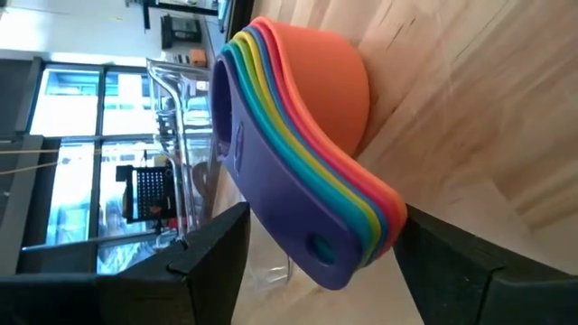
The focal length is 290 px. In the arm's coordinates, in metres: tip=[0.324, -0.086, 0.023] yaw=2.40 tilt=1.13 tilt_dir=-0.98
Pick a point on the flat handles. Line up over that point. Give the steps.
Flat handles: pixel (334, 236)
Where the gripper would land: (323, 213)
Offset right in the picture ≈ 0.027 m
Offset up in the picture ≈ 0.003 m
Picture right, in the arm's axes = (cos(yaw), sin(yaw)) = (cos(2.40), sin(2.40)) = (-0.737, 0.675)
Picture up, in the arm's axes = (-sin(yaw), cos(yaw)) = (-0.675, -0.737)
Move = offset right × picture right + offset up × picture up = 0.027 × (-0.737, 0.675) + 0.003 × (-0.675, -0.737) = (-0.022, 0.016) m
New position = tip + move = (0.324, -0.086) + (-0.022, 0.016) = (0.302, -0.070) m
Length of the move = √((-0.022)² + 0.016²) = 0.027 m
Lined up already (within 0.02 m)? 0.027 ≥ 0.02, so no
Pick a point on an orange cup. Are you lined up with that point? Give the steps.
Orange cup: pixel (326, 81)
Where the gripper would land: (323, 213)
Offset right in the picture ≈ -0.016 m
Offset up in the picture ≈ 0.050 m
Picture right, in the arm's axes = (cos(yaw), sin(yaw)) = (cos(2.40), sin(2.40)) = (-0.737, 0.675)
Picture up, in the arm's axes = (-sin(yaw), cos(yaw)) = (-0.675, -0.737)
Move = offset right × picture right + offset up × picture up = -0.016 × (-0.737, 0.675) + 0.050 × (-0.675, -0.737) = (-0.022, -0.048) m
New position = tip + move = (0.324, -0.086) + (-0.022, -0.048) = (0.302, -0.134) m
Length of the move = √((-0.022)² + (-0.048)²) = 0.053 m
Lined up (within 0.02 m)? 0.053 ≥ 0.02, so no
